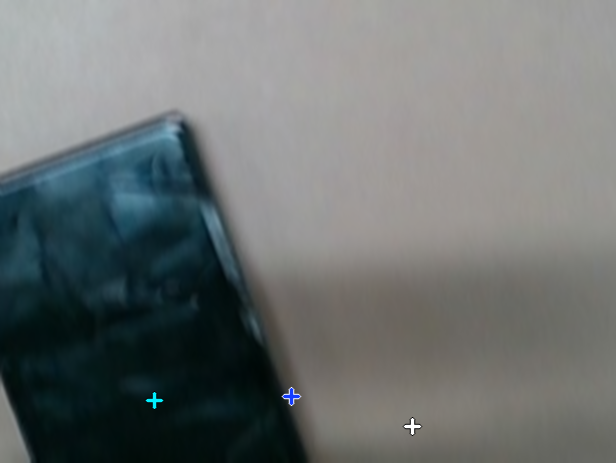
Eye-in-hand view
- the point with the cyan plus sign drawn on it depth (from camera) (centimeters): 23.7
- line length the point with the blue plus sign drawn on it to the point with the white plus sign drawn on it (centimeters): 3.5
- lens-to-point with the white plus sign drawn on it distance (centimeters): 25.2
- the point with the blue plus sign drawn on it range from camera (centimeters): 24.9
